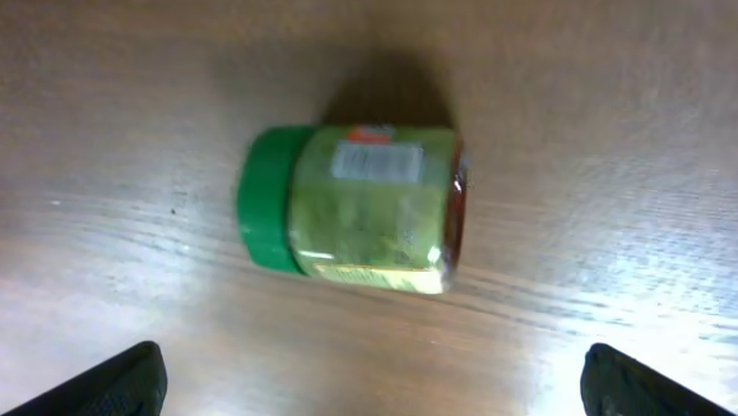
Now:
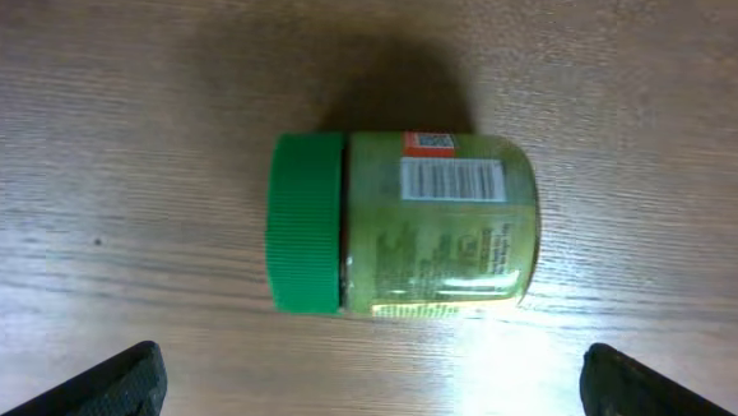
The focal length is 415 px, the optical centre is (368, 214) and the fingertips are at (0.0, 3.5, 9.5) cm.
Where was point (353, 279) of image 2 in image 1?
[298, 243]
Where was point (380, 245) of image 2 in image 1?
[314, 215]
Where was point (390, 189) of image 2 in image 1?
[324, 169]
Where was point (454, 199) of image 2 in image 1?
[373, 179]
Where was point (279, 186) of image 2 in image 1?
[250, 167]
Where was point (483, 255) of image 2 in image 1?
[394, 228]
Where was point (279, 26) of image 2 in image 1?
[282, 45]
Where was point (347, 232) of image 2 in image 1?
[290, 203]
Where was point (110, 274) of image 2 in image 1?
[180, 237]
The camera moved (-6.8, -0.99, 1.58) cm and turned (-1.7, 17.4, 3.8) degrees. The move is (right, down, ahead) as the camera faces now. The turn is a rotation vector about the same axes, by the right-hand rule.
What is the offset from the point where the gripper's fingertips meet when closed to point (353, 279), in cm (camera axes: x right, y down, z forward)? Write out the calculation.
Same point in image 1: (298, 243)
Lens distortion: small
With the camera's turn undone = (298, 243) rotated by (1.7, -17.4, -3.8) degrees = (159, 243)
Disparity in x = 159 − 353 = -194 px
Pixels from centre = 159 − 368 = -209 px
Depth = (focal length × move right − pixels from centre × move ahead) ÷ disparity = (415 × (-6.8) − (-209) × 1.58) ÷ (-194) = (-2822 − (-330.22)) ÷ (-194) = -2491.78 ÷ (-194) = 12.8 cm
Right of the camera = (x − centre x) × depth ÷ focal length = (353 − 368) × 12.8 ÷ 415 = -0.5 cm
Down from the camera = (y − centre y) × depth ÷ focal length = (279 − 214) × 12.8 ÷ 415 = 2.0 cm
Offset = (right, down, depth) − fingertips = (-0.5, 2.0, 12.8) − (0.0, 3.5, 9.5) = (-0.5, -1.5, 3.3) cm
Would closing now pinch that exact spot? no
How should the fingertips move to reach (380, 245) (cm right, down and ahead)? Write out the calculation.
Same point in image 1: (314, 215)
Lens distortion: small
With the camera's turn undone = (314, 215) rotated by (1.7, -17.4, -3.8) degrees = (176, 210)
Disparity in x = 176 − 380 = -204 px
Pixels from centre = 176 − 368 = -192 px
Depth = (focal length × move right − pixels from centre × move ahead) ÷ disparity = (415 × (-6.8) − (-192) × 1.58) ÷ (-204) = (-2822 − (-303.36)) ÷ (-204) = -2518.64 ÷ (-204) = 12.3 cm
Right of the camera = (x − centre x) × depth ÷ focal length = (380 − 368) × 12.3 ÷ 415 = 0.4 cm
Down from the camera = (y − centre y) × depth ÷ focal length = (245 − 214) × 12.3 ÷ 415 = 0.9 cm
Offset = (right, down, depth) − fingertips = (0.4, 0.9, 12.3) − (0.0, 3.5, 9.5) = (0.4, -2.6, 2.8) cm
Would closing now pinch that exact spot? no
